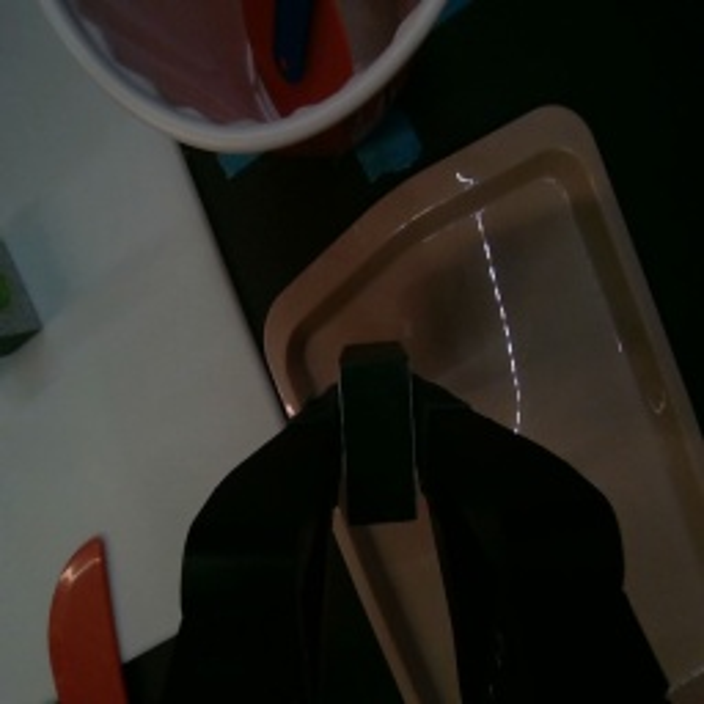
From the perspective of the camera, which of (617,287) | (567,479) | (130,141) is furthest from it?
(130,141)

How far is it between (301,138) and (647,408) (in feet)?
0.554

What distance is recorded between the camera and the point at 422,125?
7.03 inches

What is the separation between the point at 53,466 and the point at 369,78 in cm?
21.6

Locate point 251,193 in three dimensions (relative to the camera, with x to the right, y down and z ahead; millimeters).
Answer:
(-45, -53, 189)

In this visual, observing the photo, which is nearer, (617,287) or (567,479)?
(567,479)

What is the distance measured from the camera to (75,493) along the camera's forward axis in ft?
0.692

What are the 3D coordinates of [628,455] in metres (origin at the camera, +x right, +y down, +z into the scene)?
(0.116, 0.032, 0.180)

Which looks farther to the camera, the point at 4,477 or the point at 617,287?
the point at 4,477

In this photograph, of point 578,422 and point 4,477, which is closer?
point 578,422

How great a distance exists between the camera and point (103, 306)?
0.656 ft

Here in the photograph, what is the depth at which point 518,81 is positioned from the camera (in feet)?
0.566

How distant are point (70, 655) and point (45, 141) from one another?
190 millimetres

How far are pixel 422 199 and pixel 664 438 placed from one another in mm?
124

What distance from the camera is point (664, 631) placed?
186 millimetres

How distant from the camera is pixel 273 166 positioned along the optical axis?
0.613 ft

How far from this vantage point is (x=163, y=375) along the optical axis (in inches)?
7.88

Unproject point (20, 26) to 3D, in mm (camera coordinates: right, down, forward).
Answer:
(-149, -110, 191)

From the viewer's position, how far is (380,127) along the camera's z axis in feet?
0.592

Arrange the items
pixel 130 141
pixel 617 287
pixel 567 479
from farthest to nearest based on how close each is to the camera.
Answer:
pixel 130 141 > pixel 617 287 > pixel 567 479

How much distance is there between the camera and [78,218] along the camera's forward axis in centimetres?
19.7

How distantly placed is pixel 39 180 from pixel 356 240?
15.0cm

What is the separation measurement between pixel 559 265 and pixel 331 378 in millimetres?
102
